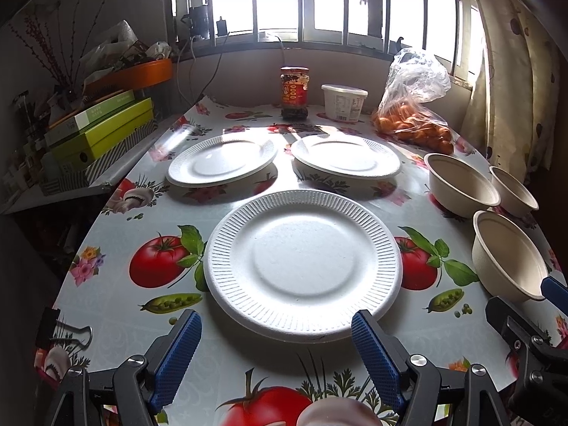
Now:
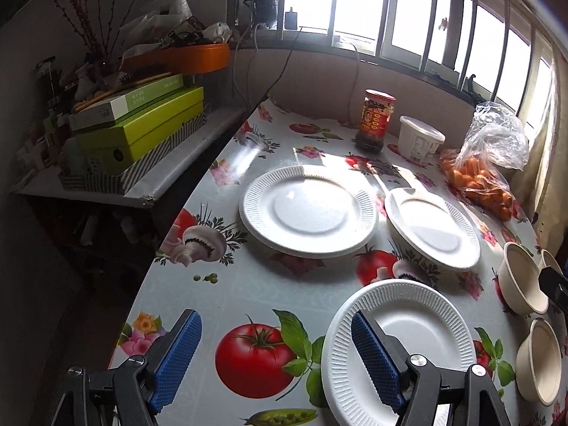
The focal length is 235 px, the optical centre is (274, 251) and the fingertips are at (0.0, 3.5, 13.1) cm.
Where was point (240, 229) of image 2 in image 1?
[165, 184]
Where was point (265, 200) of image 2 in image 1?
[187, 163]
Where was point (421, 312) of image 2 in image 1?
[323, 214]
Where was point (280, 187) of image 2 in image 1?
[202, 153]
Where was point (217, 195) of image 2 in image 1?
[153, 168]
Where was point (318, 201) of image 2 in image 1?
[230, 155]
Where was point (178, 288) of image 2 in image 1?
[115, 227]
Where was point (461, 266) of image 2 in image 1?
[371, 175]
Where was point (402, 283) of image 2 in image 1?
[294, 190]
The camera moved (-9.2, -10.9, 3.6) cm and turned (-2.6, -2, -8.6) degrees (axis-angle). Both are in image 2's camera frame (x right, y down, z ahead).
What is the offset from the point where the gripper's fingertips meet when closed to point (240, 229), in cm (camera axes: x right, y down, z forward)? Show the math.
Same point in image 1: (165, 184)
Lens distortion: too large to triangulate
Depth by eye ≈ 27.2 cm
Right of the camera = (x - centre x) · depth / focal length = (240 - 274) · 27.2 / 235 = -3.9 cm
Down from the camera = (y - centre y) · depth / focal length = (229 - 251) · 27.2 / 235 = -2.5 cm
Offset = (right, down, depth) - fingertips = (-3.9, -2.5, 27.2) - (0.0, 3.5, 13.1) = (-3.9, -6.0, 14.1) cm
Between the fingers? no
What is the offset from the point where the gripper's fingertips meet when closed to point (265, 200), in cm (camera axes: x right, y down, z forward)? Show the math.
Same point in image 1: (187, 163)
Lens distortion: too large to triangulate
Depth by eye ≈ 30.0 cm
Right of the camera = (x - centre x) · depth / focal length = (265 - 274) · 30.0 / 235 = -1.1 cm
Down from the camera = (y - centre y) · depth / focal length = (200 - 251) · 30.0 / 235 = -6.5 cm
Offset = (right, down, depth) - fingertips = (-1.1, -6.5, 30.0) - (0.0, 3.5, 13.1) = (-1.1, -10.0, 16.9) cm
Between the fingers? no
